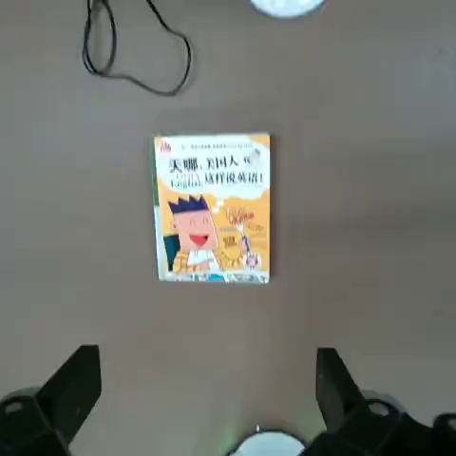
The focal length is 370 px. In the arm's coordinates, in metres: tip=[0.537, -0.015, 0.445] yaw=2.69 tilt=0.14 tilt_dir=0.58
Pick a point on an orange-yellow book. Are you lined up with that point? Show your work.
Orange-yellow book: pixel (214, 210)
Where the gripper would land: (249, 197)
Gap right in the image: about -0.055 m
Gap up in the image: about -0.021 m
Image right, in the arm's axes = (cos(yaw), sin(yaw)) = (cos(2.69), sin(2.69)) = (-0.900, 0.436)
Image up, in the arm's axes = (-sin(yaw), cos(yaw)) = (-0.436, -0.900)
Move = gap right * image right + gap up * image up = -0.055 * (-0.900, 0.436) + (-0.021) * (-0.436, -0.900) = (0.059, -0.005) m
New position = tip + move = (0.537, -0.015) + (0.059, -0.005) = (0.596, -0.020) m
Length of the move = sqrt(0.059^2 + (-0.005)^2) = 0.059 m
Lined up (within 0.02 m)? 0.059 >= 0.02, so no
